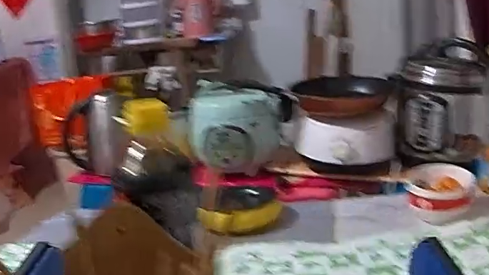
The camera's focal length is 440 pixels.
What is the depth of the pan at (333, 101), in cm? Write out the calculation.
Real size ≈ 20.6 cm
Edge pixels: (295, 96), (387, 96)
Size in pixels = 387 − 295 = 92 px
Distance = focal length × real size ÷ size in pixels = 440 × 20.6 ÷ 92 = 98.5 cm
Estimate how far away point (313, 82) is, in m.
1.084
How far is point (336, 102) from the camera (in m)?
0.909
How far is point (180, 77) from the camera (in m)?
2.206
